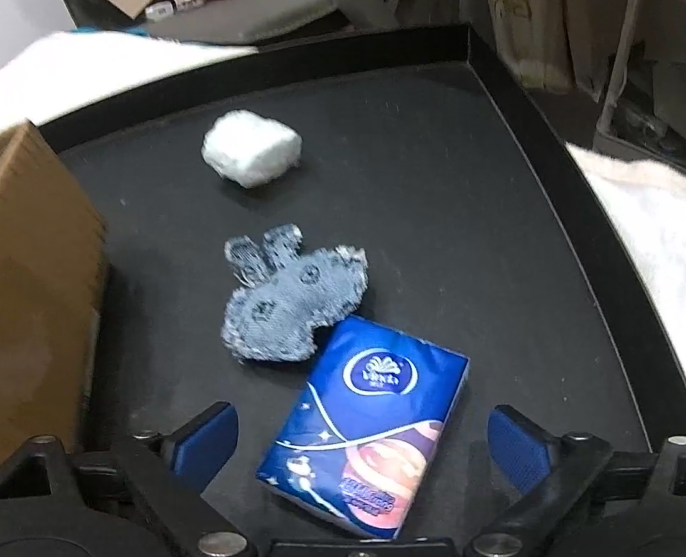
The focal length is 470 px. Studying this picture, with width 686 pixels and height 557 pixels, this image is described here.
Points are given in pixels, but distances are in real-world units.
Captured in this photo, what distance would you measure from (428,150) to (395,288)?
0.308ft

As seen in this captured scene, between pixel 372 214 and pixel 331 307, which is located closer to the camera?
pixel 331 307

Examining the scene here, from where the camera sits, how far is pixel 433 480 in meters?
0.149

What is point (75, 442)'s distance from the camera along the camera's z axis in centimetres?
15.3

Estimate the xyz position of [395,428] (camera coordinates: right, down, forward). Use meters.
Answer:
(0.017, 0.048, 0.143)

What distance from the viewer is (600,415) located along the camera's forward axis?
153mm

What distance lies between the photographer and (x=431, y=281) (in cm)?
19.8

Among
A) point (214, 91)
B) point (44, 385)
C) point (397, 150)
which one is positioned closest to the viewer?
point (44, 385)

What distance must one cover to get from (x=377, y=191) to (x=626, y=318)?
0.133 meters

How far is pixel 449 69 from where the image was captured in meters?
0.296

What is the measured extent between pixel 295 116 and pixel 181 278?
0.425 feet

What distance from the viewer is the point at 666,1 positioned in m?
0.454

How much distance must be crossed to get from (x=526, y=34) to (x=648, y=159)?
218 mm

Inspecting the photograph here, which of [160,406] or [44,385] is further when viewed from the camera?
[160,406]

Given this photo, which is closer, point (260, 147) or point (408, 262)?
point (408, 262)

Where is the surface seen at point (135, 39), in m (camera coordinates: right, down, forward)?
(-0.230, -0.265, 0.431)

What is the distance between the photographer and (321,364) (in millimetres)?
162

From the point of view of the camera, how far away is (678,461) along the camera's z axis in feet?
0.226

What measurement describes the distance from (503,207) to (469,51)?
5.76 inches

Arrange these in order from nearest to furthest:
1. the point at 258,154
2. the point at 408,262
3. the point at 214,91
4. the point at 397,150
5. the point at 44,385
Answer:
the point at 44,385, the point at 408,262, the point at 258,154, the point at 397,150, the point at 214,91

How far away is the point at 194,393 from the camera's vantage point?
0.593 feet

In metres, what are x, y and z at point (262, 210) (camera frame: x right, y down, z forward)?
(-0.041, -0.035, 0.237)

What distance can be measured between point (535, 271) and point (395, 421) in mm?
97
